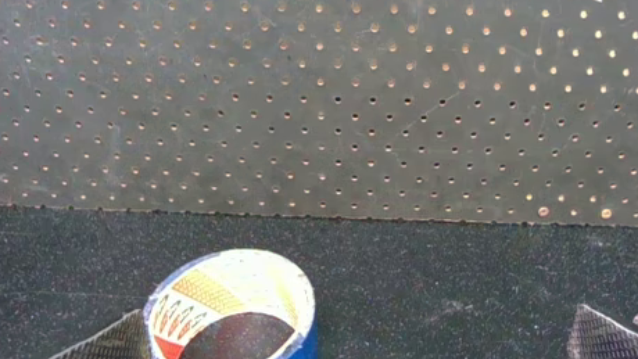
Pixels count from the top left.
Between the spot at 577,234 and the spot at 154,316, the one lying at greater depth is the spot at 577,234.
The distance from the camera to the spot at 138,119 is 15 inches.
Weighing the spot at 15,97 against the spot at 481,0 for camera distance, the nearer is the spot at 481,0.
The z-distance from the camera to the spot at 391,83 is 13 inches.
The 3D distance between the spot at 138,119 and the spot at 154,316 comes to 7 inches.
